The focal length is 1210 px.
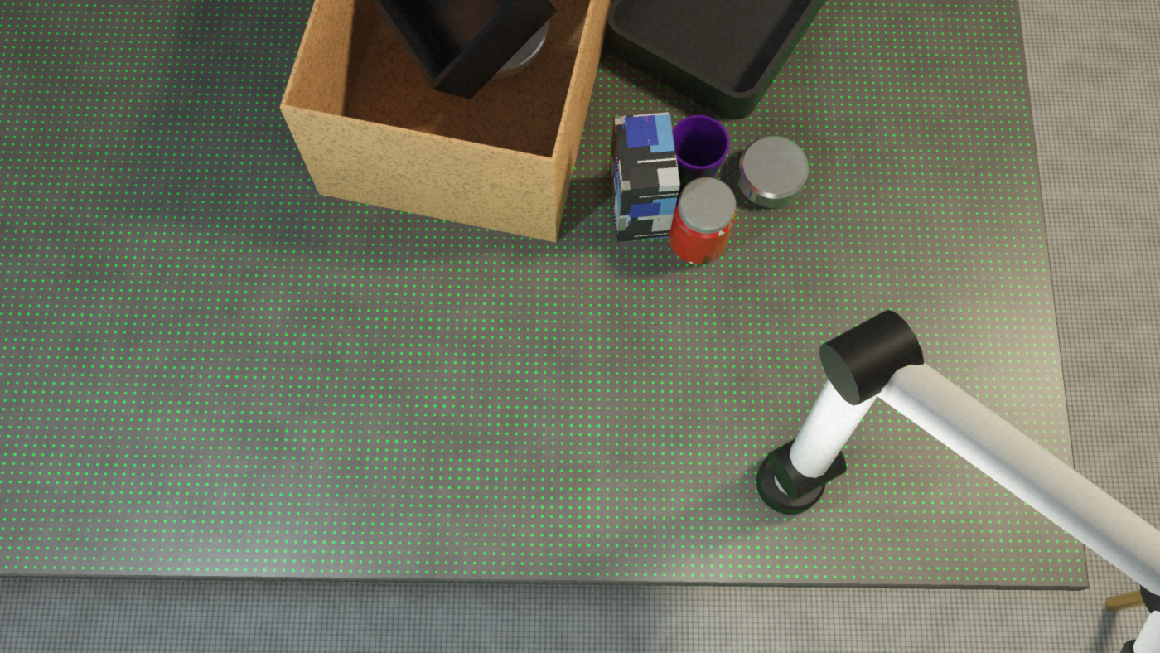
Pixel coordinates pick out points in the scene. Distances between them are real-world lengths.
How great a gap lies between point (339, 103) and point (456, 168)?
0.786ft

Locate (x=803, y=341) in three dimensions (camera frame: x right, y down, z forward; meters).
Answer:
(0.267, 0.018, 1.445)

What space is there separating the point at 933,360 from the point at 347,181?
72.9cm

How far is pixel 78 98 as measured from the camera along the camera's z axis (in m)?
1.534

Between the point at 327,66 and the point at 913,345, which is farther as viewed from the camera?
the point at 327,66

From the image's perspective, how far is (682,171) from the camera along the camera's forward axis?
1427mm

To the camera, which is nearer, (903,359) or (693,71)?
(903,359)

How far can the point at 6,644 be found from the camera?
87.58 inches

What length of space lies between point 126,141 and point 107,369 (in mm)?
298

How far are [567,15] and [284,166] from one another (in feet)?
1.359

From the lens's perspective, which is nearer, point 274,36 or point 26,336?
point 26,336

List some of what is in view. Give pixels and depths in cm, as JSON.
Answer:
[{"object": "jar", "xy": [703, 220], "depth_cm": 137.4}, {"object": "box", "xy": [643, 176], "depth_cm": 134.2}]

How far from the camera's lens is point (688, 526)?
1373mm

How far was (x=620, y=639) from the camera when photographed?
224.2cm

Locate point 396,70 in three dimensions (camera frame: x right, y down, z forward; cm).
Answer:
(-23.5, -32.9, 155.0)

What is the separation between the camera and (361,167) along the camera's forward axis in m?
1.392

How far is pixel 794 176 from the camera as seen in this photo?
147.5 centimetres

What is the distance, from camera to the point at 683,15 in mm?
1581
